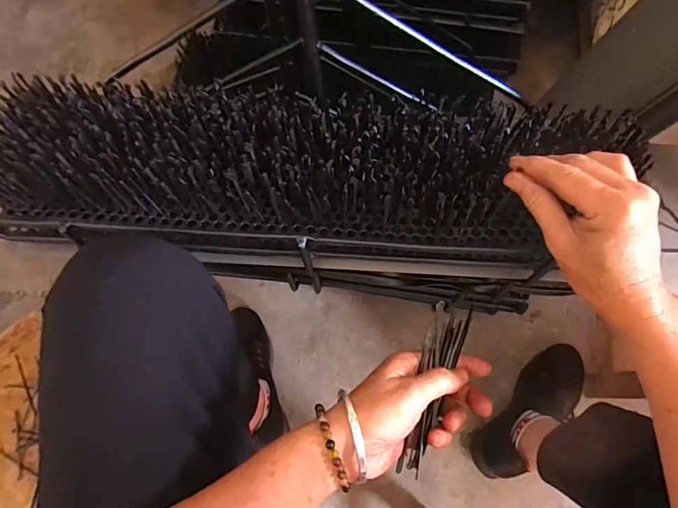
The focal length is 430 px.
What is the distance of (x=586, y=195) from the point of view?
0.854 ft

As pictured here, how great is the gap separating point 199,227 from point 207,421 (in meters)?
0.17

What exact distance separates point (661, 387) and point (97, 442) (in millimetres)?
373

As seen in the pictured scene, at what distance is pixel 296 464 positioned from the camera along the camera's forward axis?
0.932 feet

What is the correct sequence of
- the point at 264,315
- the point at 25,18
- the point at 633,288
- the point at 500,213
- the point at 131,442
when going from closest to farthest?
the point at 633,288 < the point at 131,442 < the point at 500,213 < the point at 264,315 < the point at 25,18

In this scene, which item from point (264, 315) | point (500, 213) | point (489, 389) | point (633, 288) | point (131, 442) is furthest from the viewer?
point (264, 315)

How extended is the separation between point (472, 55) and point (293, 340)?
640 millimetres

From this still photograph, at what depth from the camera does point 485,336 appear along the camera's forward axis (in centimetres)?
73.8

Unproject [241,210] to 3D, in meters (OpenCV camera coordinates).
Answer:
(-0.087, -0.039, 0.396)

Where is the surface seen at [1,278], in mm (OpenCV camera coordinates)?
(-662, 49, 901)

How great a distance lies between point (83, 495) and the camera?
311 millimetres

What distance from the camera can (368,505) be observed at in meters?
0.70

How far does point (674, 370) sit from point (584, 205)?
111 mm

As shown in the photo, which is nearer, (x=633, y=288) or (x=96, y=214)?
(x=633, y=288)

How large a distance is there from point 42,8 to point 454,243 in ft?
3.90

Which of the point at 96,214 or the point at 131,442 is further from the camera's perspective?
the point at 96,214

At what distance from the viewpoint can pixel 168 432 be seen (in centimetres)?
32.0

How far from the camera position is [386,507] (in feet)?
2.29

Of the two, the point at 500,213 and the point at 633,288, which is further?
the point at 500,213

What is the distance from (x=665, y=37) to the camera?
0.45m

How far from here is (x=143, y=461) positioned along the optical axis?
31.2 centimetres

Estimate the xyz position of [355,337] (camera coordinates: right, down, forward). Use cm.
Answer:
(3.2, 15.1, 78.4)

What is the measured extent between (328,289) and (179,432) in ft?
1.66
